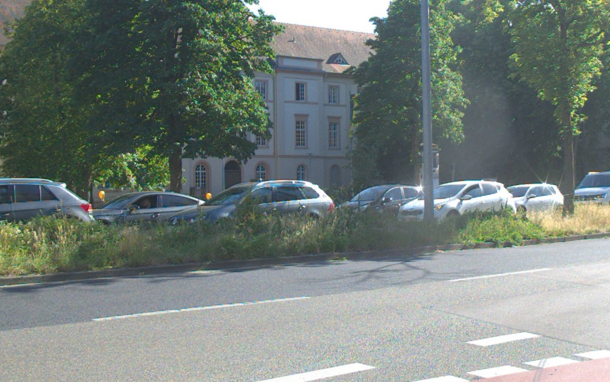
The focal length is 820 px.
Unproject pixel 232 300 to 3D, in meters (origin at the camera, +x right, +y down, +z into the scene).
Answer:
(-0.96, 1.39, 11.02)

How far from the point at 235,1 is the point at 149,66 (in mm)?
5148

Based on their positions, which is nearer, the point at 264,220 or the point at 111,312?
the point at 111,312

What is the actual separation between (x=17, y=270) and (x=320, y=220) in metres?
7.63

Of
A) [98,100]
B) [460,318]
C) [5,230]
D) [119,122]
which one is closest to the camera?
[460,318]

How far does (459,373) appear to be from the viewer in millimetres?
6799

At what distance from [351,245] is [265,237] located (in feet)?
6.98

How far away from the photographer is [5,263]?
12845 millimetres

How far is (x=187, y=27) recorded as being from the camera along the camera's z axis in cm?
3496

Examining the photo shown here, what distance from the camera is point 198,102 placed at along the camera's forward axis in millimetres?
35952

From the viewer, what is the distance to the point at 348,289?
484 inches

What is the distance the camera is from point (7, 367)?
6993mm

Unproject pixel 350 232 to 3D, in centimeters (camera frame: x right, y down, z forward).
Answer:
(99, 85, 1778)

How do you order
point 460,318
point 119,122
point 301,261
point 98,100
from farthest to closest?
point 98,100 > point 119,122 > point 301,261 > point 460,318

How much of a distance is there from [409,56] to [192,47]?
1317cm

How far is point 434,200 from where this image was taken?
2377cm

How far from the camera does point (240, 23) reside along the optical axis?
3788 cm

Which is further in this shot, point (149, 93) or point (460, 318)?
point (149, 93)

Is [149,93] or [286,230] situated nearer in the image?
[286,230]

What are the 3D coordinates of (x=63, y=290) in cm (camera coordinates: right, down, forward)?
(-350, 138, 1209)

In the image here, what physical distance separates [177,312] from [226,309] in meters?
0.60

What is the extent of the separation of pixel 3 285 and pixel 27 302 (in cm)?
184

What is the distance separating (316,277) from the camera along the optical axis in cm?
1354
